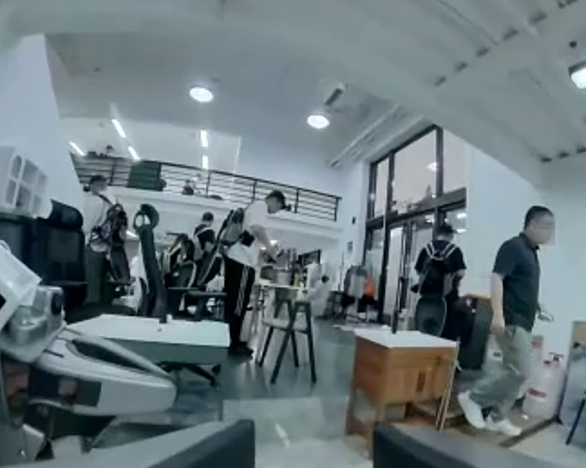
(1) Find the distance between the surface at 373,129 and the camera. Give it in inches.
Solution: Approximately 257.0 in.
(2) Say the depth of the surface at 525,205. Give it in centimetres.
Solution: Approximately 282.7 cm.
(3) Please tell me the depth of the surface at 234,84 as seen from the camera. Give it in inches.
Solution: Approximately 252.8 in.
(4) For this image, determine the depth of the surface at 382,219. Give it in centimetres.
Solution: Approximately 658.5 cm.
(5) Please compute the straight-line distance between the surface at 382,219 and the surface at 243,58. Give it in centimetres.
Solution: Approximately 480.5 cm.
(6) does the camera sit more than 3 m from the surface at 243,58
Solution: Yes.
